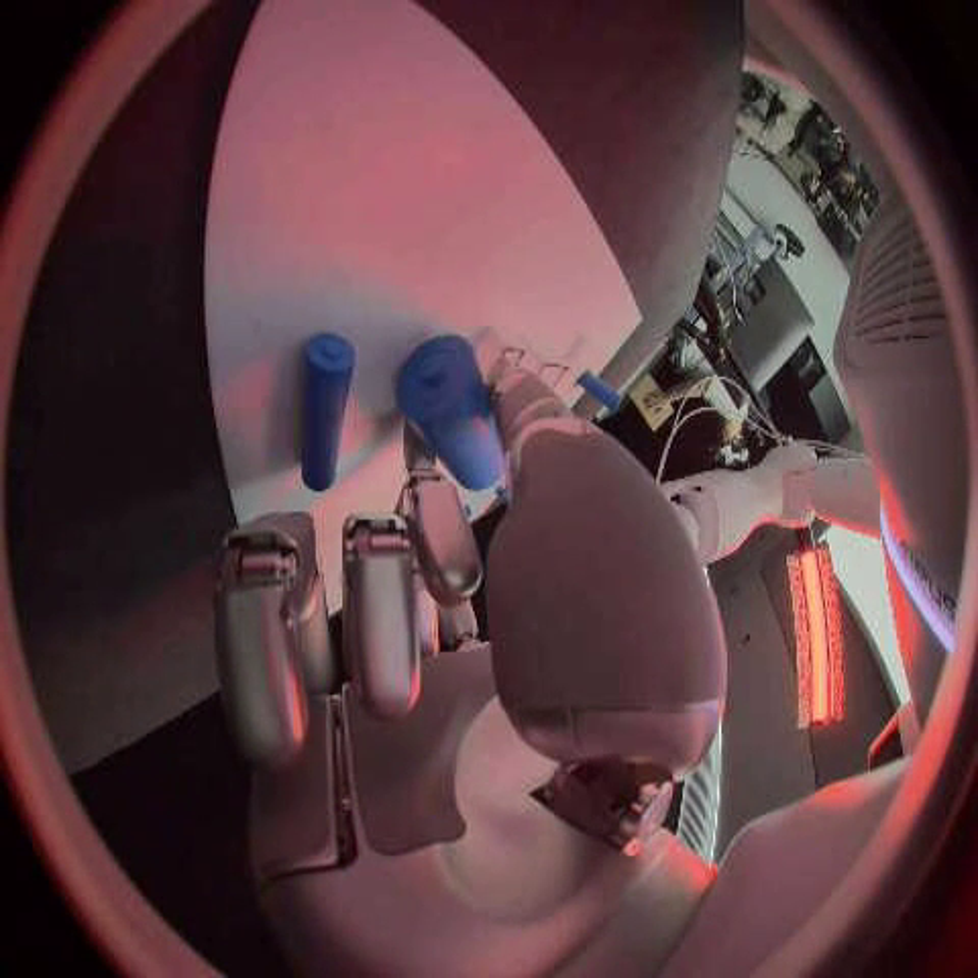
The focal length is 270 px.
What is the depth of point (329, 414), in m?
0.07
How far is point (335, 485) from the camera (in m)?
0.13
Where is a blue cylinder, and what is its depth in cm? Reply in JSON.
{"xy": [327, 357], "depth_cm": 6.4}
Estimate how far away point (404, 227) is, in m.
0.06
